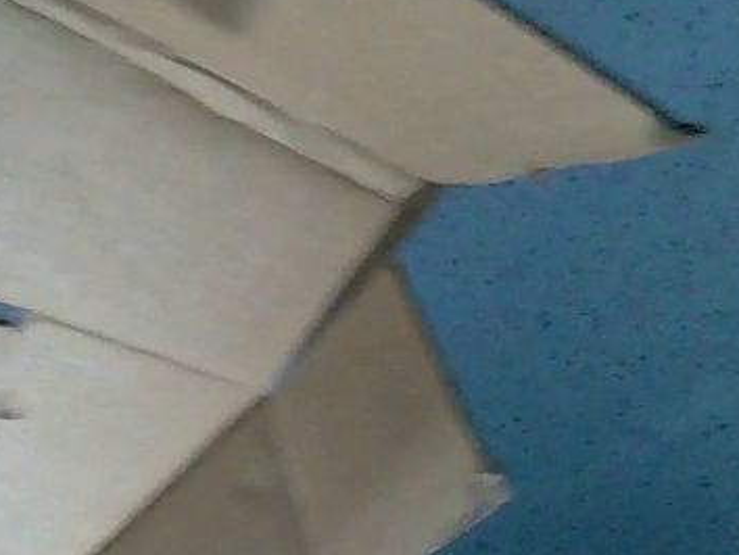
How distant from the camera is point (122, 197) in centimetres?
12.7

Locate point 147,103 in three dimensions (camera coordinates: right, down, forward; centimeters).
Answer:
(-3.2, -2.5, 11.6)

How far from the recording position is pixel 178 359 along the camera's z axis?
155mm

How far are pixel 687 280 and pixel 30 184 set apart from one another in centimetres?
27.3

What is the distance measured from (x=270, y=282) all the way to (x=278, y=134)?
3.1 cm

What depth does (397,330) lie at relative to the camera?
13.7 centimetres

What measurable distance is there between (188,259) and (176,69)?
3.6 centimetres

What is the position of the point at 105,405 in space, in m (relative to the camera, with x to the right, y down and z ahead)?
(-0.054, 0.026, 0.162)

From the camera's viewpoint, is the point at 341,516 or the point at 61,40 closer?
the point at 61,40

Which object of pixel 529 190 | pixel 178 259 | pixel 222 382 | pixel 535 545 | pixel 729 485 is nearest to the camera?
pixel 178 259

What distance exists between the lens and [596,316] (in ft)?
1.15

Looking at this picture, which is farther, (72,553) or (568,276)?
(568,276)

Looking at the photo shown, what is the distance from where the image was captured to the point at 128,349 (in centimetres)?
15.1

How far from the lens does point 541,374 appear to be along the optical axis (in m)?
0.36

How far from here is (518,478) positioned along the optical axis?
0.36 m

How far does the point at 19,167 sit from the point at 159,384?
5.6 centimetres

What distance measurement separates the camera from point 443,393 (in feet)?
0.42

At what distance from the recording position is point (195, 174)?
0.414 ft

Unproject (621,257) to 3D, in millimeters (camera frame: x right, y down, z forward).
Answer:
(102, -7, 349)

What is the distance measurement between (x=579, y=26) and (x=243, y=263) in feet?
0.94

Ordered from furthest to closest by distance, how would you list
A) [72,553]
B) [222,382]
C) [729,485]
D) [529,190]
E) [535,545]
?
[529,190] → [535,545] → [729,485] → [72,553] → [222,382]

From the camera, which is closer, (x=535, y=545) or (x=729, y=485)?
(x=729, y=485)

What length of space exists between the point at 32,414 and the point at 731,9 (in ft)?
1.00
